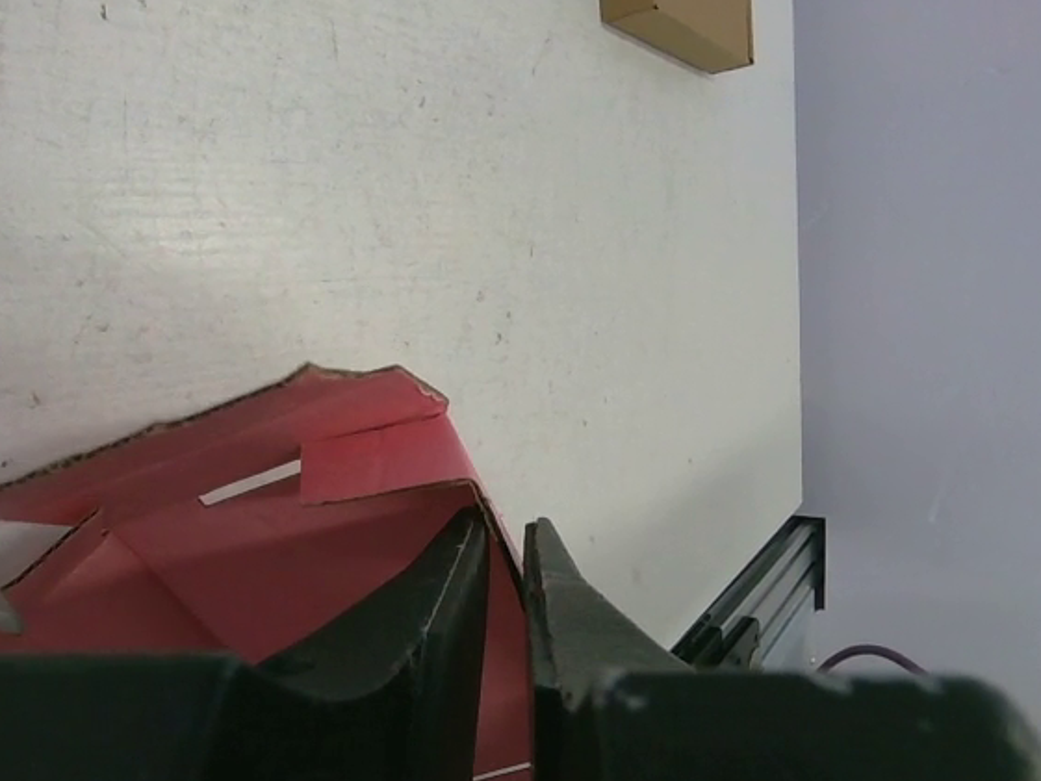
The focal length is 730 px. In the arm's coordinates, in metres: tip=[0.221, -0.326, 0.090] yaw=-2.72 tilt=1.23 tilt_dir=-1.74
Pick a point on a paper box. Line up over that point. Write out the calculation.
Paper box: at (225, 529)
Where the gripper would land: (269, 511)
Offset right in the image ≈ -0.028 m
Offset up in the image ≈ -0.001 m
Image right, in the arm's axes = (cos(yaw), sin(yaw)) = (cos(-2.72), sin(-2.72)) = (-0.912, -0.409)
Image up, in the arm's axes = (-sin(yaw), cos(yaw)) = (0.409, -0.912)
Move = offset right * image right + offset up * image up = -0.028 * (-0.912, -0.409) + (-0.001) * (0.409, -0.912) = (0.025, 0.012) m
Target = tip + move = (0.221, -0.326) + (0.025, 0.012) = (0.246, -0.314) m
Distance to move = sqrt(0.025^2 + 0.012^2) = 0.028 m
Lined up before moving (within 0.02 m)? 0.028 >= 0.02, so no
